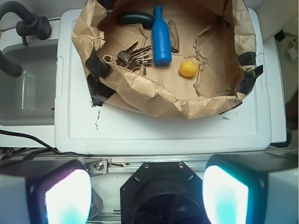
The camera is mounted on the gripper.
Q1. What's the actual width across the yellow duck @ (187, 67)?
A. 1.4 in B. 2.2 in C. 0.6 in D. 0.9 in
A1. A

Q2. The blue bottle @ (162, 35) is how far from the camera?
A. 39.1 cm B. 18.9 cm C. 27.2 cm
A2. C

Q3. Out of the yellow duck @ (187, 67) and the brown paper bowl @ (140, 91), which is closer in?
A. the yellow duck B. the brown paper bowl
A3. B

